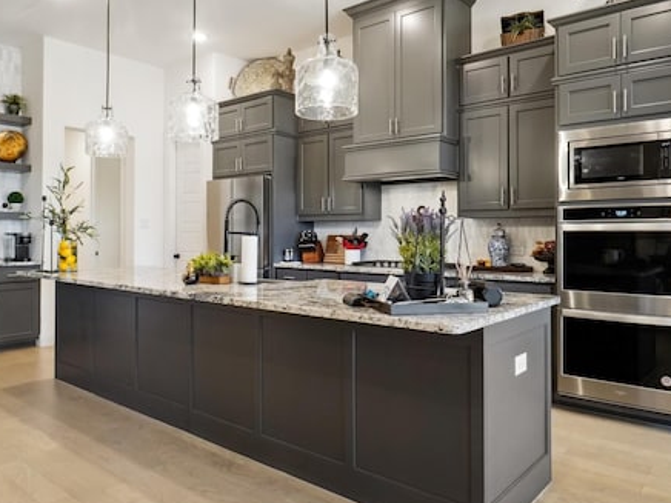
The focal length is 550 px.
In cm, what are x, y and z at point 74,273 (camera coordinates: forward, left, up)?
(395, 195, -16)

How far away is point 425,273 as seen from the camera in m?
2.25

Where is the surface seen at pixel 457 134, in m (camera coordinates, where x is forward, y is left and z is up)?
(4.54, -1.00, 0.96)

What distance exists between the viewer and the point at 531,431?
98.0 inches

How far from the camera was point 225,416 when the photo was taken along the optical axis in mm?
2990

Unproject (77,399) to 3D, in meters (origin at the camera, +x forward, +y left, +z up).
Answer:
(3.82, 1.85, -1.06)

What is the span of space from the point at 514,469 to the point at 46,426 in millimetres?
2685

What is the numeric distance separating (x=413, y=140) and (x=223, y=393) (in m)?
2.62

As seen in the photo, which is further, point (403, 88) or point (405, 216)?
point (403, 88)

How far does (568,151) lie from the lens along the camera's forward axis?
374 centimetres

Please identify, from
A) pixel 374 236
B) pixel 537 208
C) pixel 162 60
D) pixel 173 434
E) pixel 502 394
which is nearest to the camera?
pixel 502 394

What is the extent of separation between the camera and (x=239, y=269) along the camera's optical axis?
3.26 meters

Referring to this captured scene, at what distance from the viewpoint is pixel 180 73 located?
653 centimetres

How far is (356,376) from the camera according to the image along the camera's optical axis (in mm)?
2412

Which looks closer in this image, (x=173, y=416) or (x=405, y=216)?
(x=405, y=216)

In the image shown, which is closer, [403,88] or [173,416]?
[173,416]

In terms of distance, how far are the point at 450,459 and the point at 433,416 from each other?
17cm

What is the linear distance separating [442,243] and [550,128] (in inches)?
90.4

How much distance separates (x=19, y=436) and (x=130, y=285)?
3.63 ft

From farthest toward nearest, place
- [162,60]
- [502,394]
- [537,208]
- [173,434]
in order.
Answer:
[162,60], [537,208], [173,434], [502,394]

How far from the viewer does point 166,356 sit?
3.33 meters

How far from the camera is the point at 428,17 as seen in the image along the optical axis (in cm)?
445

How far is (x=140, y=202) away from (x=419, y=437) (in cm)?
518
